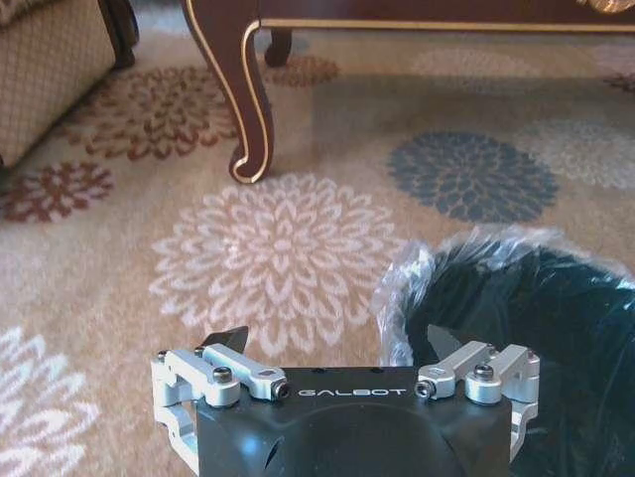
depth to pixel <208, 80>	1.23 m.
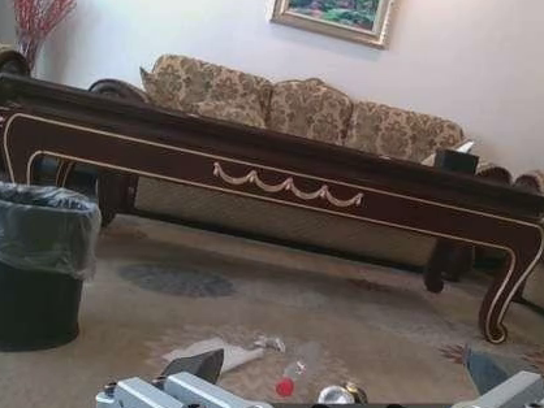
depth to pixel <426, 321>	1.67 m.
